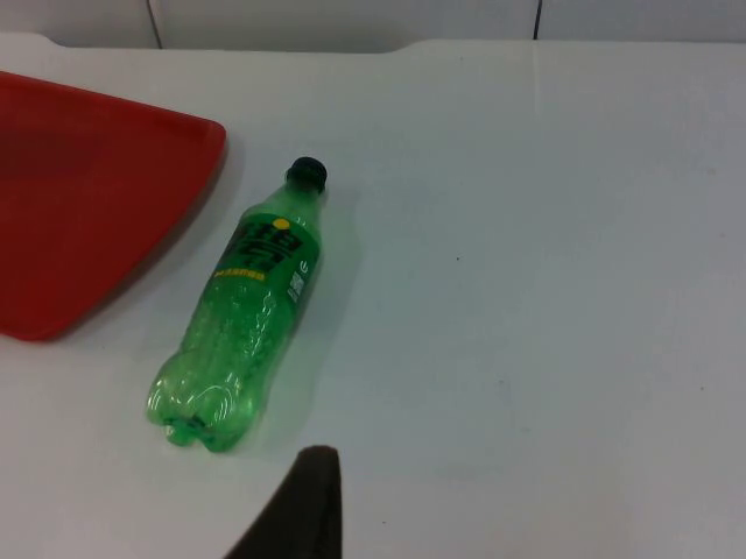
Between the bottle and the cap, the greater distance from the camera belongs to the cap.
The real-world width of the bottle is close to 0.06 m.
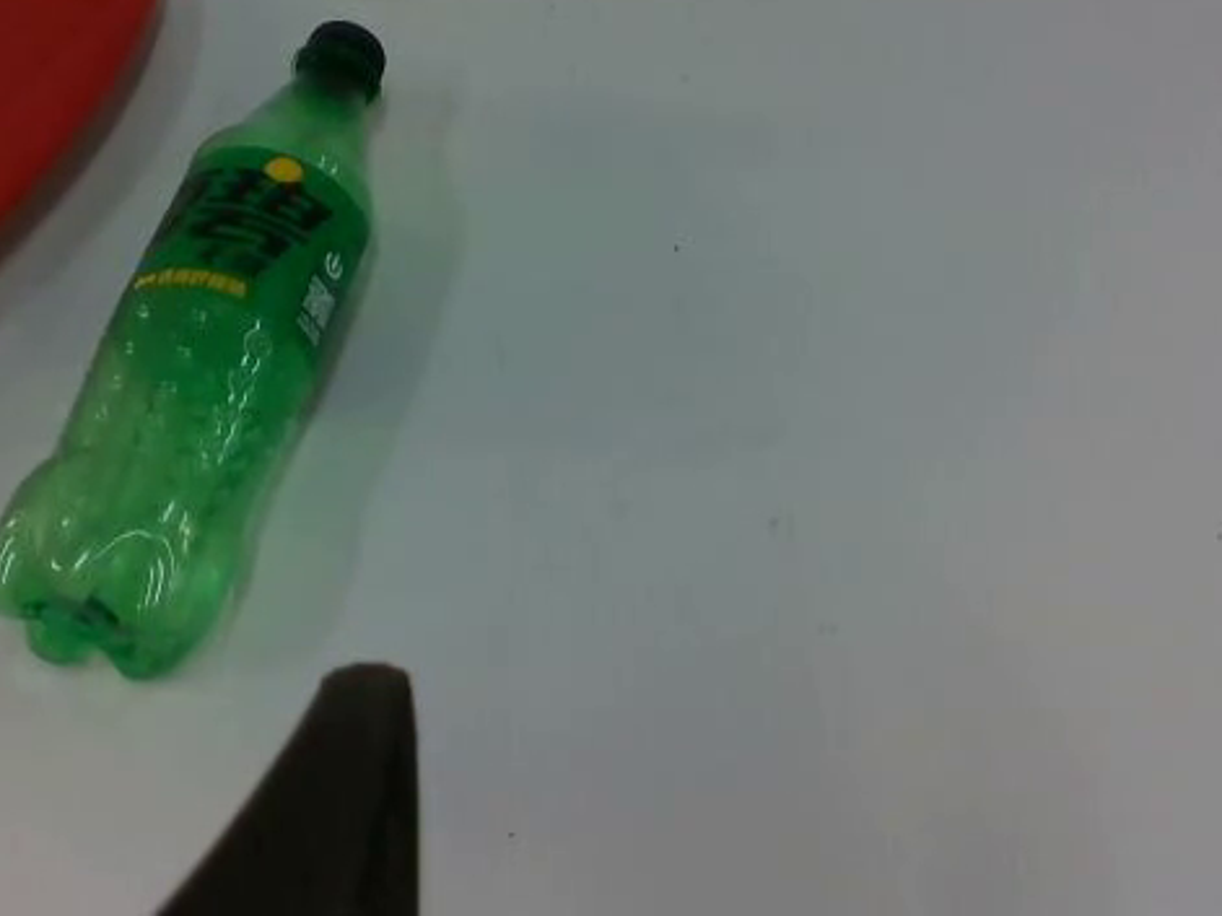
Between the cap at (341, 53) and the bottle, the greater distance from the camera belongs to the cap.
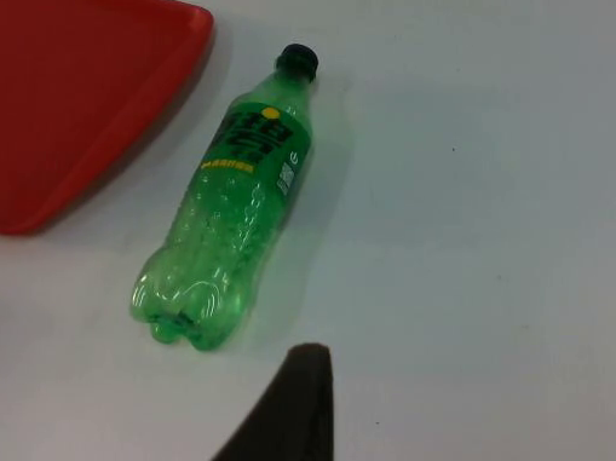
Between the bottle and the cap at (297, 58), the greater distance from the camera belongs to the cap.
